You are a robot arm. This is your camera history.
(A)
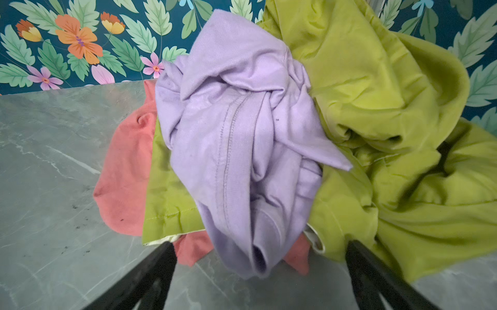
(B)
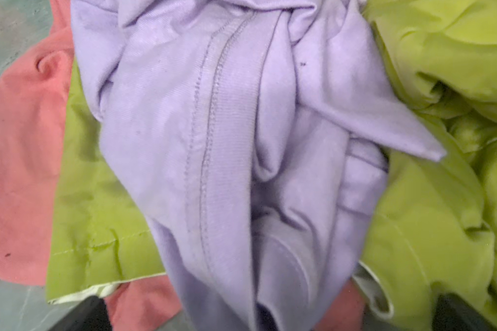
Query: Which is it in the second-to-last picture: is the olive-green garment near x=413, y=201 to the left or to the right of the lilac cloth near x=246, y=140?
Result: Right
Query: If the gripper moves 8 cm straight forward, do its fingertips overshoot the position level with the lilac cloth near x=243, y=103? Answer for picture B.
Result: Yes
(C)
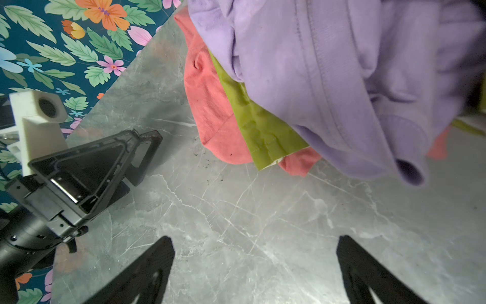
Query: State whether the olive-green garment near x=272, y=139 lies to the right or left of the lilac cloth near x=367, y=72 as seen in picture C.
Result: Left
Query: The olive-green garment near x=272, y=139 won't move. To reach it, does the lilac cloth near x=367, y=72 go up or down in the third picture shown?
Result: Down
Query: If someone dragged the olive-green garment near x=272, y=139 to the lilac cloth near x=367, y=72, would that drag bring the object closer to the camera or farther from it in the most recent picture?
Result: Closer
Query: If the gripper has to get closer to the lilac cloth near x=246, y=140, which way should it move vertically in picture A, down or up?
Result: Up
